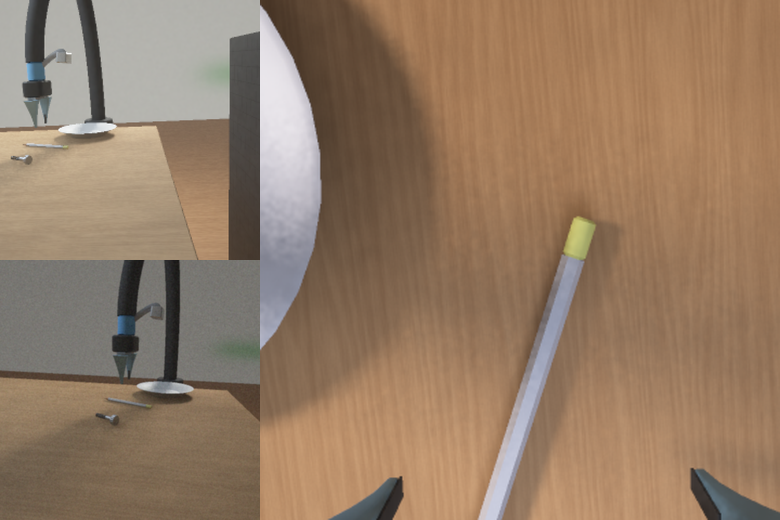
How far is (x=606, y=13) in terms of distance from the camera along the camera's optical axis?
19.3 centimetres

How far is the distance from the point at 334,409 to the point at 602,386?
0.304 feet

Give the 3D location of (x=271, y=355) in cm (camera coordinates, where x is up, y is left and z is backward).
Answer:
(-3.2, 8.4, -20.1)

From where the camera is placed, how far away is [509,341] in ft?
0.66

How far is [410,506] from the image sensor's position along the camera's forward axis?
0.20 metres

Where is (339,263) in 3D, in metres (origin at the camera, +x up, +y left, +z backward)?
(-0.001, 0.060, -0.198)

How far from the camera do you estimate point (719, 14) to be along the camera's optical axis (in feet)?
0.63

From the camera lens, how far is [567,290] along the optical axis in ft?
0.63

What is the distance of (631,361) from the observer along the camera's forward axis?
20.0cm

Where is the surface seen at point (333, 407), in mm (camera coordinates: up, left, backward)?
(-51, 64, -202)

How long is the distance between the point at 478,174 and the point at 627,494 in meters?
0.12

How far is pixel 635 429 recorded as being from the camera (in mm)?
202

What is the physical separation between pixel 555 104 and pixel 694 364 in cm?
10.1

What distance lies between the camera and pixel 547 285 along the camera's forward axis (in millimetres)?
199

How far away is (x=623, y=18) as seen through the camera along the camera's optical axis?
19.3cm
